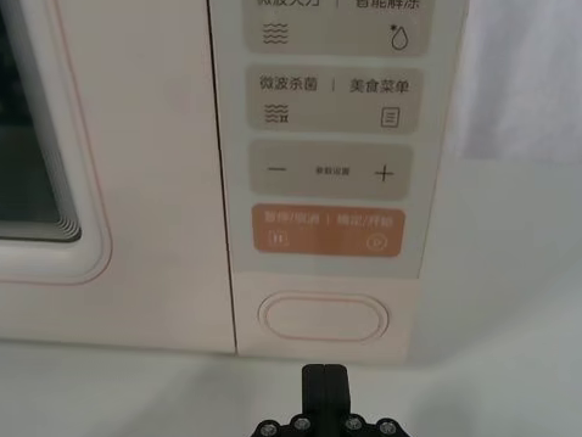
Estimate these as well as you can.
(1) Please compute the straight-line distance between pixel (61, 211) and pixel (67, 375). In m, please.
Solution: 0.089 m
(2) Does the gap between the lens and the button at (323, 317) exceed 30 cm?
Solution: No
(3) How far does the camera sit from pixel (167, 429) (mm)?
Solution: 215 mm
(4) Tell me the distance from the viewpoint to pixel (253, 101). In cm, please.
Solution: 16.4 cm
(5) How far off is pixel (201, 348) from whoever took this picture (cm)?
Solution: 23.5 cm
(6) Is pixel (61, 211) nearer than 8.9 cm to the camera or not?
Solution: No
